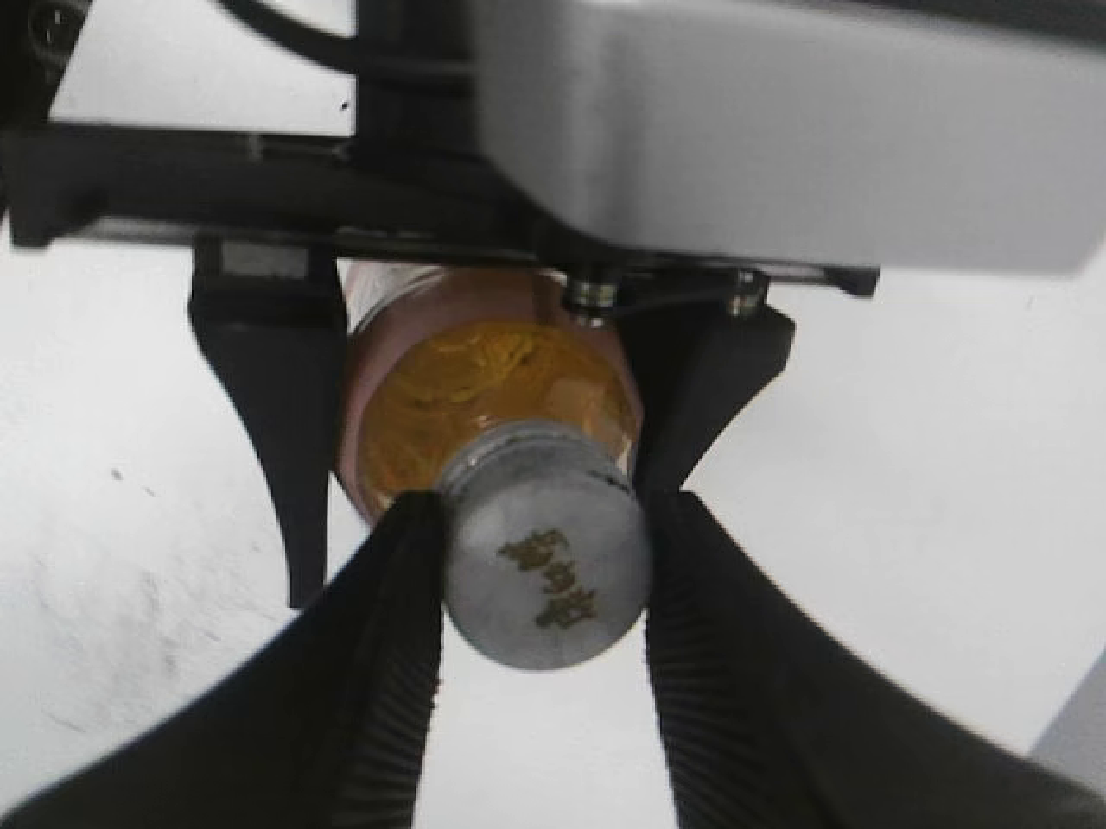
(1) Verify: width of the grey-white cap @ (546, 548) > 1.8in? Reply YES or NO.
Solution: NO
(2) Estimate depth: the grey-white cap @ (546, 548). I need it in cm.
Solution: 10.8
